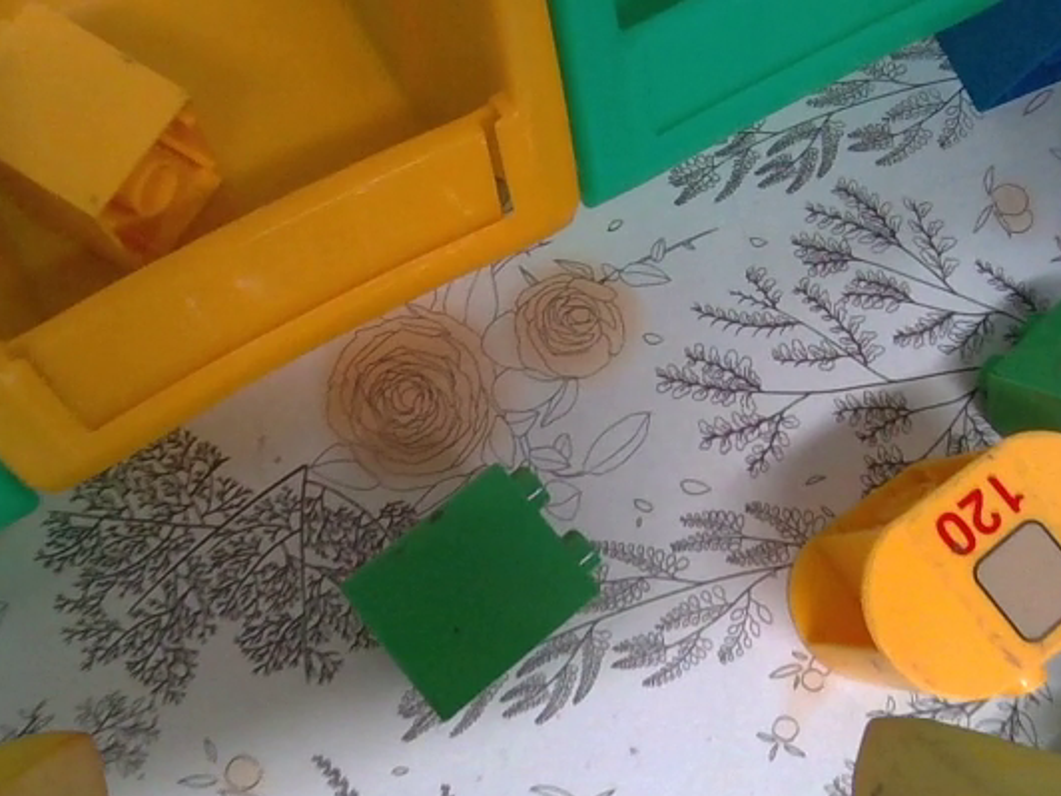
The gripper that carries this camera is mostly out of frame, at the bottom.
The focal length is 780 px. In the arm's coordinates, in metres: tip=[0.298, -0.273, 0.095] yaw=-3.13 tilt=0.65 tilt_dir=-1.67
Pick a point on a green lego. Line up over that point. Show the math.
Green lego: pixel (477, 587)
Going straight down, the gripper lands at: (455, 722)
Error right in the image: about 0.004 m
Error up in the image: about 0.024 m
Image right, in the arm's axes = (cos(yaw), sin(yaw)) = (cos(-3.13), sin(-3.13)) = (-1.000, -0.012)
Image up, in the arm's axes = (-sin(yaw), cos(yaw)) = (0.012, -1.000)
Move = error right * image right + error up * image up = 0.004 * (-1.000, -0.012) + 0.024 * (0.012, -1.000) = (-0.004, -0.024) m
New position = tip + move = (0.298, -0.273) + (-0.004, -0.024) = (0.294, -0.297) m
Distance to move = sqrt((-0.004)^2 + (-0.024)^2) = 0.024 m
Lined up already (within 0.02 m)? 0.024 >= 0.02, so no
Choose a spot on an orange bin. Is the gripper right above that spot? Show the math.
Orange bin: pixel (348, 208)
Going straight down, the gripper lands at: (455, 722)
Error right in the image: about -0.019 m
Error up in the image: about 0.091 m
Image right, in the arm's axes = (cos(yaw), sin(yaw)) = (cos(-3.13), sin(-3.13)) = (-1.000, -0.012)
Image up, in the arm's axes = (-sin(yaw), cos(yaw)) = (0.012, -1.000)
Move = error right * image right + error up * image up = -0.019 * (-1.000, -0.012) + 0.091 * (0.012, -1.000) = (0.020, -0.091) m
New position = tip + move = (0.298, -0.273) + (0.020, -0.091) = (0.318, -0.364) m
Distance to move = sqrt(0.020^2 + (-0.091)^2) = 0.093 m
Lined up (within 0.02 m)? 0.093 >= 0.02, so no
